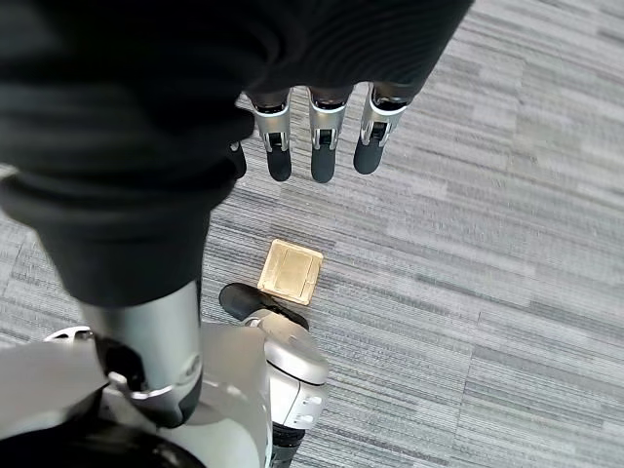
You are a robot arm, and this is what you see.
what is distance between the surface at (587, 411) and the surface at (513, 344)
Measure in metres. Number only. 0.194
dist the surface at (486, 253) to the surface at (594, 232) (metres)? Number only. 0.232
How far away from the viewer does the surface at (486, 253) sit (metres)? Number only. 0.617
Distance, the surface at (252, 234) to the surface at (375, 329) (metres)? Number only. 0.305
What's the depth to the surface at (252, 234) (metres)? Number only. 0.604
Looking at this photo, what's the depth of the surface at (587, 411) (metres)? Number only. 0.587
